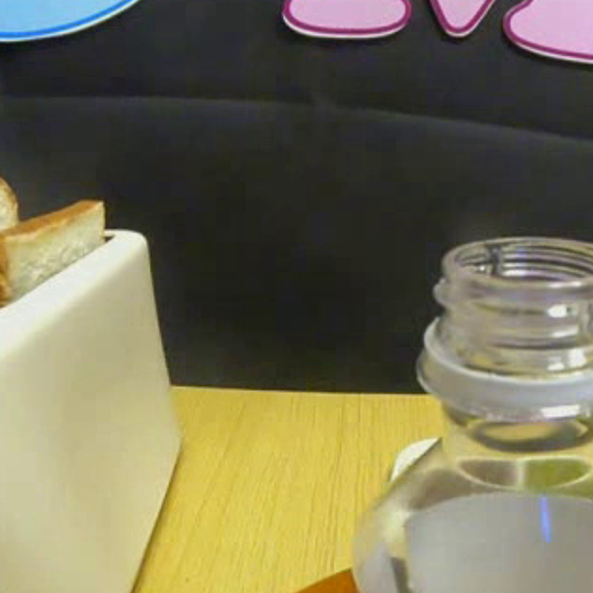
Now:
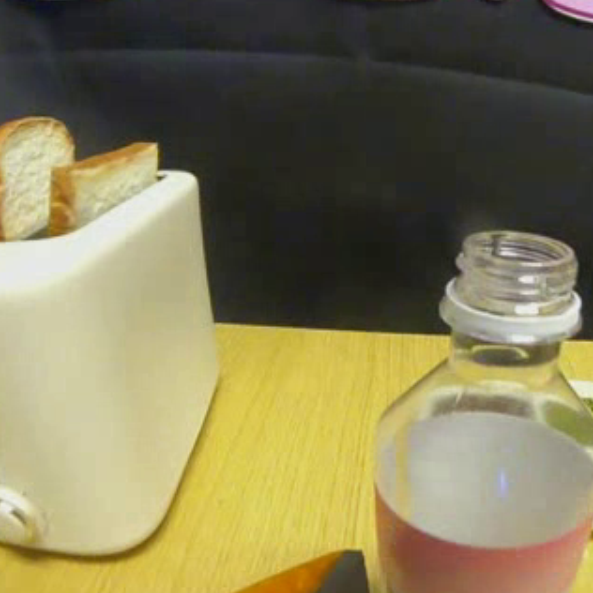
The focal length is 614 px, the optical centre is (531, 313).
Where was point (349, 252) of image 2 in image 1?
[314, 305]
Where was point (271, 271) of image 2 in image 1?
[232, 329]
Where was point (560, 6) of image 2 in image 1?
[525, 42]
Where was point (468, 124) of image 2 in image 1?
[432, 169]
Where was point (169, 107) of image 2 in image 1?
[124, 156]
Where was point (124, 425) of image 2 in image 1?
[77, 507]
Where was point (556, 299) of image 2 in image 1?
moved
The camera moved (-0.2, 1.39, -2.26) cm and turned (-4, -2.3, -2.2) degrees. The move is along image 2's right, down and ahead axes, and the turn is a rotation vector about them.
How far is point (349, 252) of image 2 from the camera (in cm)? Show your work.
In image 1: (314, 305)
Lens distortion: too large to triangulate
Estimated depth ≈ 56.7 cm
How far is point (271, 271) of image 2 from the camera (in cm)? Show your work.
In image 1: (232, 329)
Lens distortion: too large to triangulate
Estimated depth ≈ 55.0 cm
